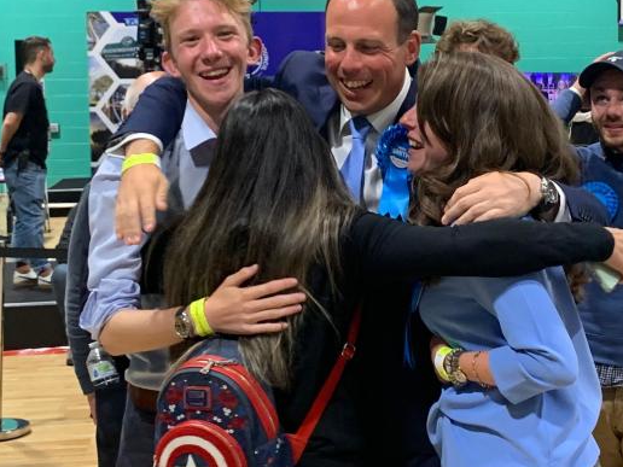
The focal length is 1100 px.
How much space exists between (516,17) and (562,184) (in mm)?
12202

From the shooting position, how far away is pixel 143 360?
2214 mm

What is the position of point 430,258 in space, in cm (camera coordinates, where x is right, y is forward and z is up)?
(19, 177, -4)

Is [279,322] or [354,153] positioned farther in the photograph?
[354,153]

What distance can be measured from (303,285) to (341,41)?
0.72 metres

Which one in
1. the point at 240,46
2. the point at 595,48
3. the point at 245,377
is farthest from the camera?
the point at 595,48

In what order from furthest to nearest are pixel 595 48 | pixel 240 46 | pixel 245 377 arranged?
pixel 595 48, pixel 240 46, pixel 245 377

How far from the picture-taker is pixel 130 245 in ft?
6.79

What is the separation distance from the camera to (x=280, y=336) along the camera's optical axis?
1814mm

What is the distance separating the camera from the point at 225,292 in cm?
183

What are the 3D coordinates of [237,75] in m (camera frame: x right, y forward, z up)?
(-0.16, 2.36, 0.34)

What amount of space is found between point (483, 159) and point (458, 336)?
306mm

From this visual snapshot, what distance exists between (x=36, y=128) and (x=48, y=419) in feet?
13.7

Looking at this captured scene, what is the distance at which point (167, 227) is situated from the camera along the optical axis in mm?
2112

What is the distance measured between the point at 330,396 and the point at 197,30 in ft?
2.89

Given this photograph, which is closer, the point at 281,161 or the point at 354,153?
the point at 281,161

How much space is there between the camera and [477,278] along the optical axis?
5.90 ft

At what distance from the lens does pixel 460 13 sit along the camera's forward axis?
1368 cm

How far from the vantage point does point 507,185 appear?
1819 mm

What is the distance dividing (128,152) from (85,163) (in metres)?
12.0

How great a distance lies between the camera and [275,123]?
6.19ft

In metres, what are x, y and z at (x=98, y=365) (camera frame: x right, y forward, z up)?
(-0.49, 2.59, -0.31)
